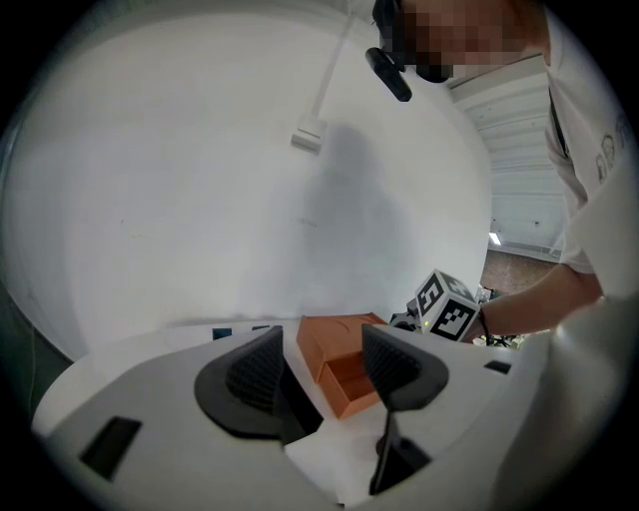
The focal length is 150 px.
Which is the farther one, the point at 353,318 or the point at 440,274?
the point at 353,318

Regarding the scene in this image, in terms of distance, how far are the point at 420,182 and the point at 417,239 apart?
26.6 cm

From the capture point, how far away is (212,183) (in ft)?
1.085

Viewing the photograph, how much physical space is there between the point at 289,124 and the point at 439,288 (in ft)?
1.783

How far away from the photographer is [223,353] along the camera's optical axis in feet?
0.209

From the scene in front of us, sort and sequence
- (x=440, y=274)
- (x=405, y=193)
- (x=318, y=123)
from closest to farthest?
1. (x=440, y=274)
2. (x=318, y=123)
3. (x=405, y=193)

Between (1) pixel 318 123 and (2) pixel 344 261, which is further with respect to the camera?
(2) pixel 344 261

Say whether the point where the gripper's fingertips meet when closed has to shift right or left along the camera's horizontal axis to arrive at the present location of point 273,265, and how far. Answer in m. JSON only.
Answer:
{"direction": "left", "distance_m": 0.150}

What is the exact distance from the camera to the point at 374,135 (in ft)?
1.525

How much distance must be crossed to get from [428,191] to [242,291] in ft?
2.900

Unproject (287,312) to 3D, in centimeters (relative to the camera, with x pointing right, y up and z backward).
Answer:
(-11.3, -19.2, -46.6)

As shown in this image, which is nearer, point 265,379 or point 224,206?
point 265,379

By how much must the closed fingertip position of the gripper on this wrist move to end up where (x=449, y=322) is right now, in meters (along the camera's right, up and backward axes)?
(0.157, -0.036, -0.040)

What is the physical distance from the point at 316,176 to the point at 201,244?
0.382 meters

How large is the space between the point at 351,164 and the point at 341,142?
0.268 ft

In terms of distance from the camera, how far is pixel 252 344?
0.078 m

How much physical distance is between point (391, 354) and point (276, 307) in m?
0.439

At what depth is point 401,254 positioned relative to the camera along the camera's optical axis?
600mm

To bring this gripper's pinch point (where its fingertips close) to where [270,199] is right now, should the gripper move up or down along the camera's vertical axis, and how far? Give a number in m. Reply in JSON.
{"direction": "up", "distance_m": 0.206}

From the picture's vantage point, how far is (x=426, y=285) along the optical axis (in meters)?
0.206

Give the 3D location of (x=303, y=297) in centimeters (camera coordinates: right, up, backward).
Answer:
(-6.1, -14.3, -47.7)

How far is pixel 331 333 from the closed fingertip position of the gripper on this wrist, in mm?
254

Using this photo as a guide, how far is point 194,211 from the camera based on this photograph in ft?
1.071

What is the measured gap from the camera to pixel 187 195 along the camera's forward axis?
311 millimetres

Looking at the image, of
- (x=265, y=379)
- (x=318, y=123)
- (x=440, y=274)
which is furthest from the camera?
(x=318, y=123)

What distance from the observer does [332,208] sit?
0.460m

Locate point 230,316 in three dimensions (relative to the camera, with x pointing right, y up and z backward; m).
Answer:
(-0.283, -0.195, -0.405)
